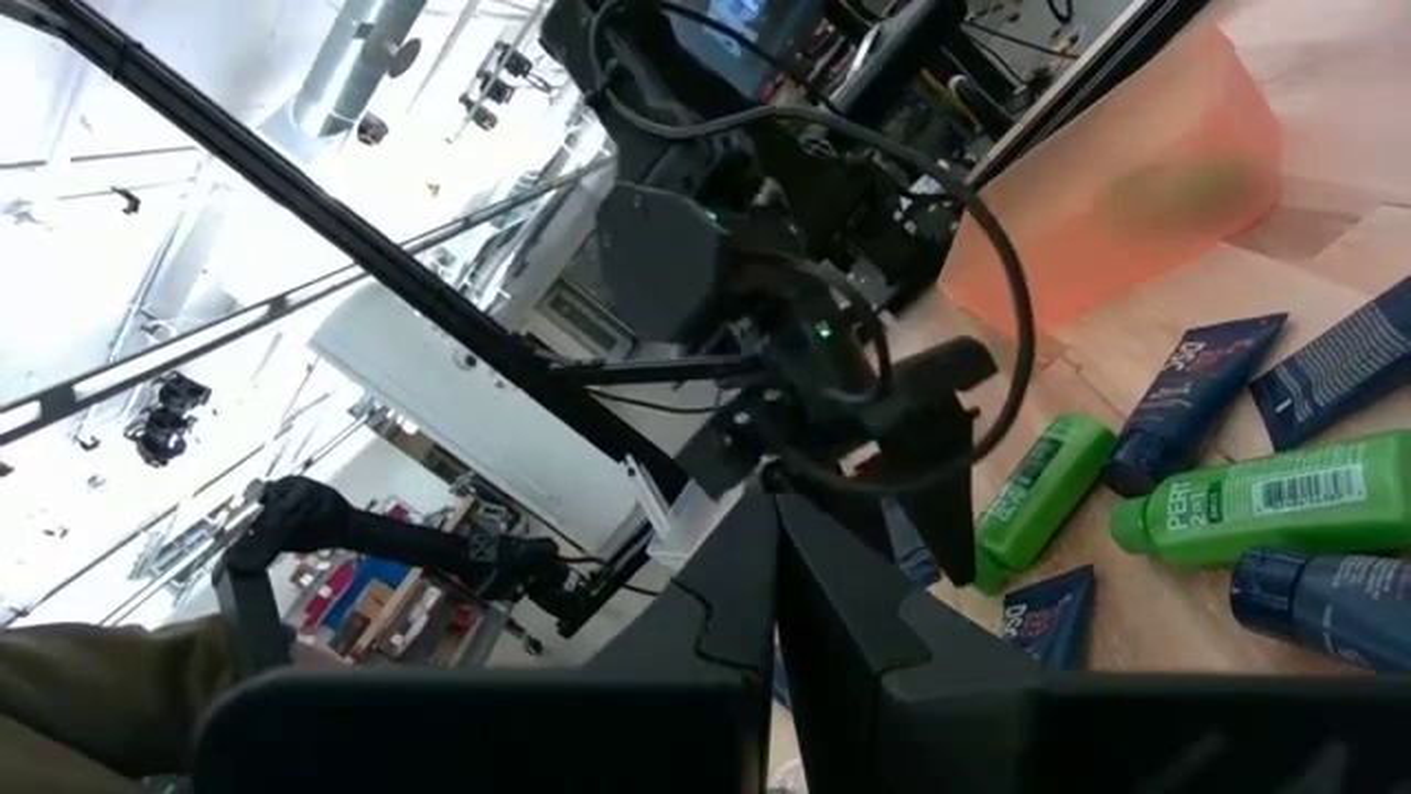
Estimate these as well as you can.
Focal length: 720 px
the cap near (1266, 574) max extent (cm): 2.6
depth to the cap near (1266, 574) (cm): 22.2
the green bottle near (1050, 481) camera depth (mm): 339
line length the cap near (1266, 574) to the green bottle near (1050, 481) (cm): 11.8
